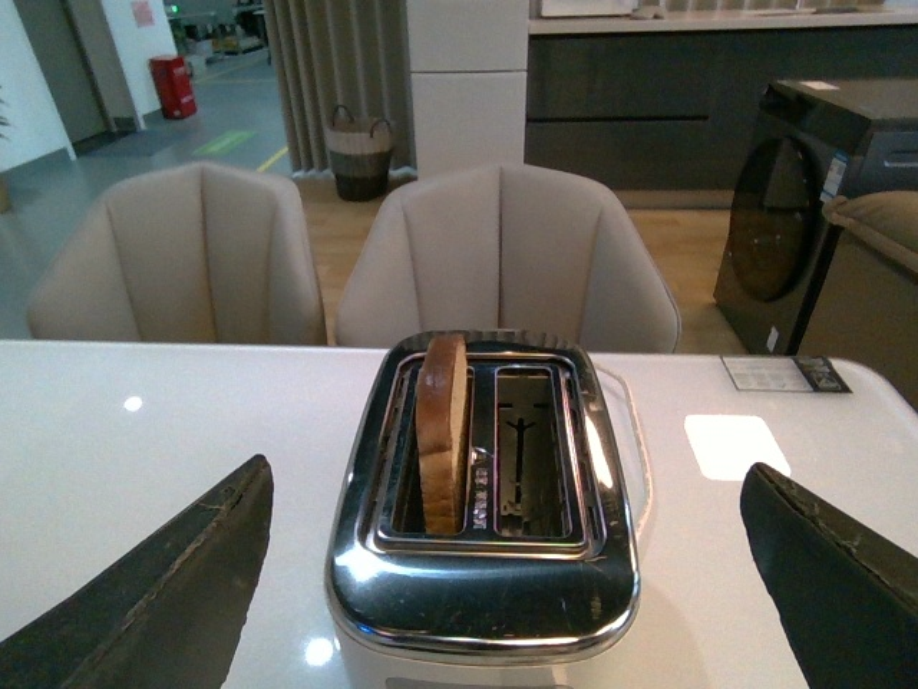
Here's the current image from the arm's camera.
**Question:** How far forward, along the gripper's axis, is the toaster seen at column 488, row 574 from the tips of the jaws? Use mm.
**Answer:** Roughly 99 mm.

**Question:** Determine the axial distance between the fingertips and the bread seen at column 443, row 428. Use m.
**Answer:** 0.161 m forward.

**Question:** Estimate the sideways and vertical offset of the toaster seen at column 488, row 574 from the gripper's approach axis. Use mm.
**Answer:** 5 mm right, 150 mm down.

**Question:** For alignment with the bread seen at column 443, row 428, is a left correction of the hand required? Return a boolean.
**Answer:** True

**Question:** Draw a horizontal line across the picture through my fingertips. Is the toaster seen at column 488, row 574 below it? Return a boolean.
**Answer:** True.

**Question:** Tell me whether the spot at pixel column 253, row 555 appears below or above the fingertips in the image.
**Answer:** Below.

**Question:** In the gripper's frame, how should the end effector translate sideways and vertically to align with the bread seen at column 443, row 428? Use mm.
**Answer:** 16 mm left, 114 mm down.

